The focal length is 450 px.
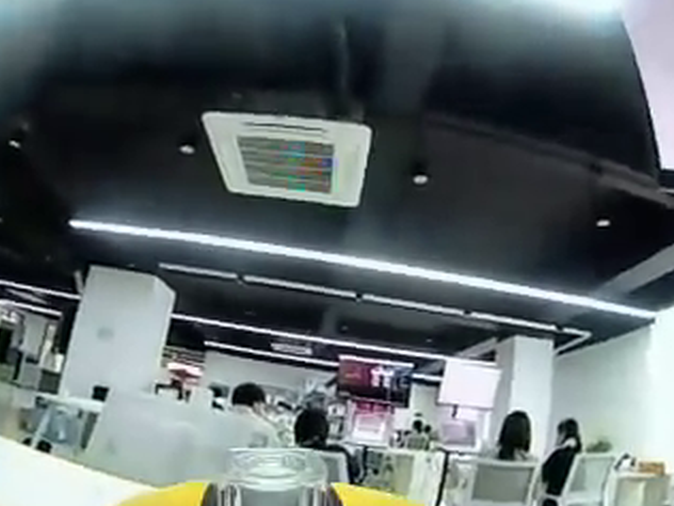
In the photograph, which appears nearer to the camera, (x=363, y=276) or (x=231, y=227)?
(x=231, y=227)

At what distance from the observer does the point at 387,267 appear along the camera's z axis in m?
4.032

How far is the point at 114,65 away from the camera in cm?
213.9

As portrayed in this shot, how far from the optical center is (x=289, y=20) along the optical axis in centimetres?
191.4

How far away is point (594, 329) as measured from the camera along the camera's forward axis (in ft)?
16.186

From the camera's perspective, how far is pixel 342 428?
3.266 metres

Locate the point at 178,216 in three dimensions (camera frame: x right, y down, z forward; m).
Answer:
(-1.331, -0.320, 3.630)

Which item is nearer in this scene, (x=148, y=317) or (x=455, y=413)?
(x=455, y=413)

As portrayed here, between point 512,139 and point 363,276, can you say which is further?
point 363,276

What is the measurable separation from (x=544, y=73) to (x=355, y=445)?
2736 millimetres

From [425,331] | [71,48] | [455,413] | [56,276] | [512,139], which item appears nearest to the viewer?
[71,48]

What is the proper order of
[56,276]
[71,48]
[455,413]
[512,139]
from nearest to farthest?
[71,48] → [512,139] → [455,413] → [56,276]

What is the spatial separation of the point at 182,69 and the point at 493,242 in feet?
8.743

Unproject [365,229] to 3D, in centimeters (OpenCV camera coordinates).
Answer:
(23.2, -18.7, 358.5)

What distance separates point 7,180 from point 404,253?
3594 millimetres

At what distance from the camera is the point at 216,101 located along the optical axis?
242.5 centimetres

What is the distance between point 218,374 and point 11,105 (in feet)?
10.391

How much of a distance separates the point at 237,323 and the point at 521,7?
3847 mm

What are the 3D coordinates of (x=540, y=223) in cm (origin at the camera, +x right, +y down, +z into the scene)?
(158.6, -24.8, 323.1)

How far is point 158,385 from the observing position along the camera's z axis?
4.190 m

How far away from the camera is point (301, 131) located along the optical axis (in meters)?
2.409

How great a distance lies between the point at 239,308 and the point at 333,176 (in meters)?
2.349

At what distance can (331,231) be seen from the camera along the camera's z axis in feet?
12.077
